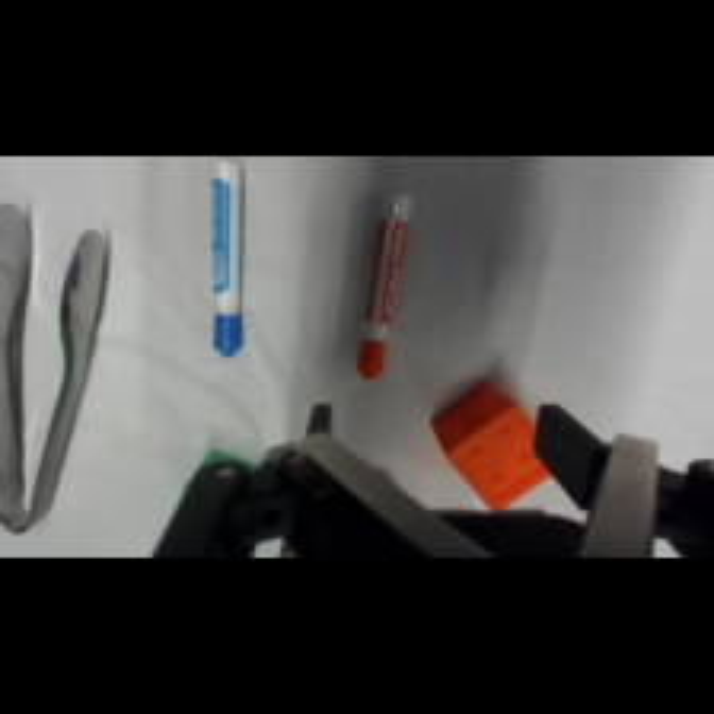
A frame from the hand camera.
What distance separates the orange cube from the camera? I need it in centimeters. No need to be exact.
25
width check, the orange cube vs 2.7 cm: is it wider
Yes.
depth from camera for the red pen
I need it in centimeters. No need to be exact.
25
